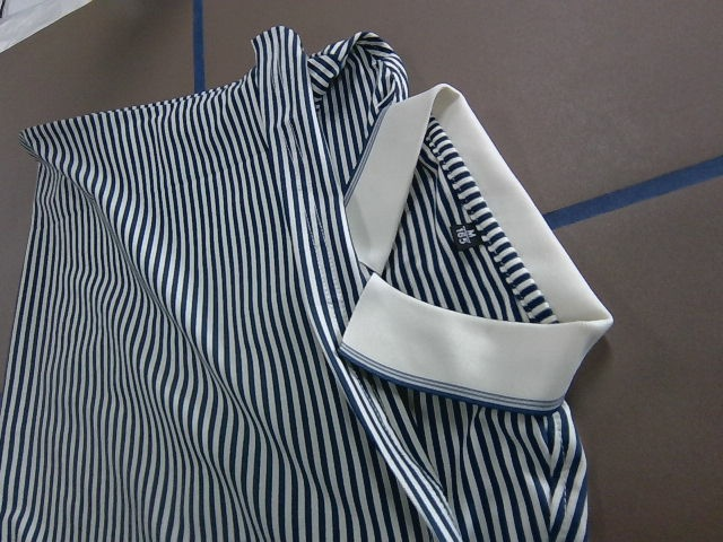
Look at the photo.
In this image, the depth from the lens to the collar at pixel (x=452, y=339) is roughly 251 millimeters.
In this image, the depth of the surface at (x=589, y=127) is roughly 278 millimeters.
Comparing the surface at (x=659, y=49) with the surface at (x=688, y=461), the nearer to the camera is the surface at (x=688, y=461).
